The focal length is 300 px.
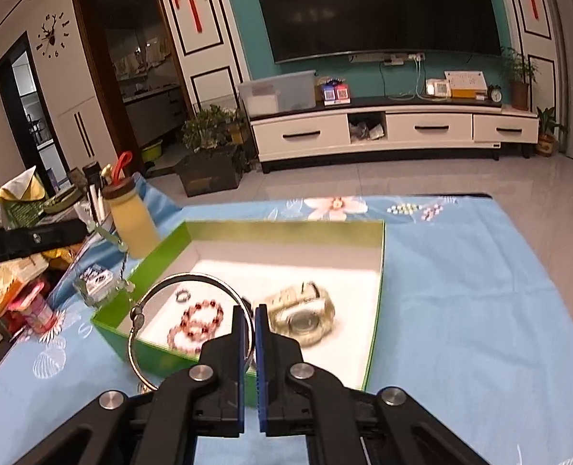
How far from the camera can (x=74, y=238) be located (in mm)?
160

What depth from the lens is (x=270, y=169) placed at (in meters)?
1.997

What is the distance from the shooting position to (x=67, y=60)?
1.842 metres

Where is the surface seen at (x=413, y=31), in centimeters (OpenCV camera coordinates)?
(89.3, -132.7, 150.0)

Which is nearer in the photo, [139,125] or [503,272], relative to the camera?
[503,272]

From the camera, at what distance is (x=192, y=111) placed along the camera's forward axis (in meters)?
2.077

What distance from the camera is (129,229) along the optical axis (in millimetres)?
460

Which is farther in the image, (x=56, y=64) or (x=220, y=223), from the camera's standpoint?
(x=56, y=64)

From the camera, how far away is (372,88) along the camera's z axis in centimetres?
183.9

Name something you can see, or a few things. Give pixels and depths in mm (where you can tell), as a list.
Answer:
- pendant (122, 263): 482 mm
- silver bangle (136, 314)

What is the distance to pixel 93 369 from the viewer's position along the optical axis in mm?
277

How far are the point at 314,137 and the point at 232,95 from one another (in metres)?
0.722

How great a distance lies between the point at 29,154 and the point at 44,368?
3880 mm

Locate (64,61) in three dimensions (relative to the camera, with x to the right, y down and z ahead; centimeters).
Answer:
(-202.8, -167.0, 184.5)

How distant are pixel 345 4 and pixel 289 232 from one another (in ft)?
6.279

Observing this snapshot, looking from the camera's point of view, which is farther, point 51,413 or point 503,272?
point 503,272

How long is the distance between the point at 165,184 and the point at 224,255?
2.085 m

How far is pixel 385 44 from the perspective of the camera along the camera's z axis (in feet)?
5.231
